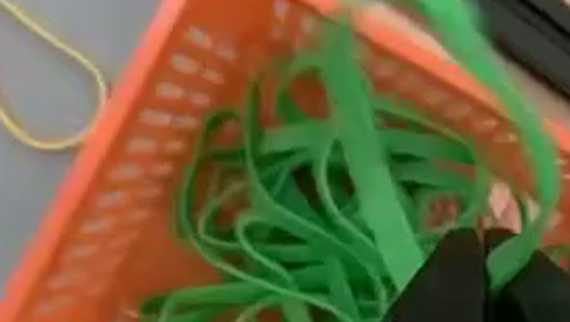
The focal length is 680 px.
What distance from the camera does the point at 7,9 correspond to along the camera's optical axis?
20.5 centimetres

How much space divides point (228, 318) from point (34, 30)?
96 mm

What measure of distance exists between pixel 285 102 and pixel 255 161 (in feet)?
0.060

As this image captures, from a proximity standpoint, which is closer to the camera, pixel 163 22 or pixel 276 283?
pixel 163 22

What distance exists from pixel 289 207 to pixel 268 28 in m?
0.047

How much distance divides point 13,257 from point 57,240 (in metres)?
0.065

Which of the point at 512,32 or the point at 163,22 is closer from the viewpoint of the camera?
the point at 163,22

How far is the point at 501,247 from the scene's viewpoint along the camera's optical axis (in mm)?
93

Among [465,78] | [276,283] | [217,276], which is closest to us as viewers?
[465,78]

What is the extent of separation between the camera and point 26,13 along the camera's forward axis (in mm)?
205

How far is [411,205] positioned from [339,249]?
0.083ft

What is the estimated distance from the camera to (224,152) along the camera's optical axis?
195 mm

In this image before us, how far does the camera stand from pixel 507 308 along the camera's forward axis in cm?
8.3

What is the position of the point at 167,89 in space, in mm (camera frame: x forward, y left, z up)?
(163, 26, 16)

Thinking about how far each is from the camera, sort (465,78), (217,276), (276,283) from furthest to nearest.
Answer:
(217,276)
(276,283)
(465,78)

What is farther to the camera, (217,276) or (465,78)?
(217,276)

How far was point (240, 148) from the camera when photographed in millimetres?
194

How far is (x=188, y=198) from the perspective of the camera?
197mm

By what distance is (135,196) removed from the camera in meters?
0.181

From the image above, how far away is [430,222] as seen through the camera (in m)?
0.187

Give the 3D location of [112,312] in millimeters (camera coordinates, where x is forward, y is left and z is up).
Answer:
(201, 46, -41)

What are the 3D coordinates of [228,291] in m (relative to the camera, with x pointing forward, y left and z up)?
(0.187, 0.014, -0.034)

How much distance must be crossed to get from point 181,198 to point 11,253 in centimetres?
5.3
